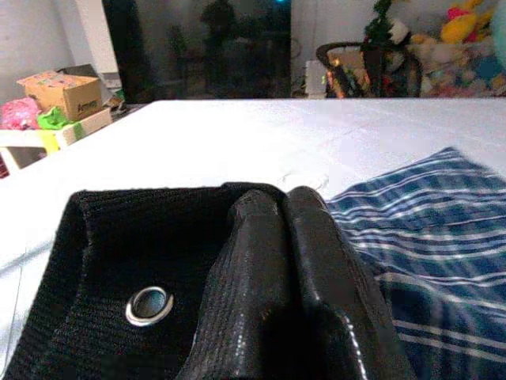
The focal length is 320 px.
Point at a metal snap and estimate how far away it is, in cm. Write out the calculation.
Pixel: (150, 305)
Opposite edges: (127, 317), (171, 295)
Apparent size = sqrt((171 - 127)^2 + (317 - 295)^2) = 49 px
Physical size ≈ 1.3 cm
Depth = focal length * physical size / apparent size = 320 * 1.3 / 49 = 8.5 cm
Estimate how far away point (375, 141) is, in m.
0.48
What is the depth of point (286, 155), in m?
0.44
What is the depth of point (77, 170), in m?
0.43
